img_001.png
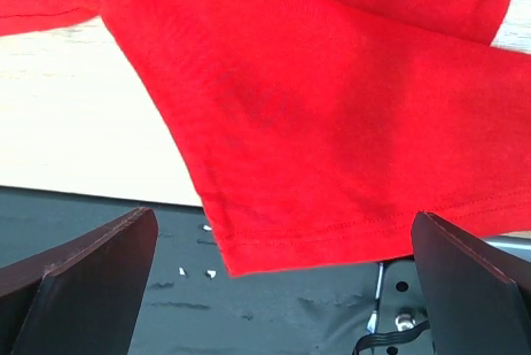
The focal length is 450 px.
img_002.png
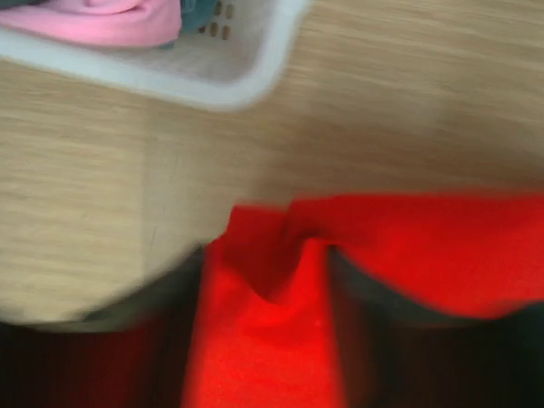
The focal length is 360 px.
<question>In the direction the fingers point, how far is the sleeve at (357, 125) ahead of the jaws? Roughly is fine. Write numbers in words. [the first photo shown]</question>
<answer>Seven centimetres.</answer>
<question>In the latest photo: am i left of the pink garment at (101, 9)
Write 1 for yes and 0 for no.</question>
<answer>0</answer>
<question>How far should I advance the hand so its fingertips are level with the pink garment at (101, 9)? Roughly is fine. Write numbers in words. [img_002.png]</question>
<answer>Twelve centimetres.</answer>
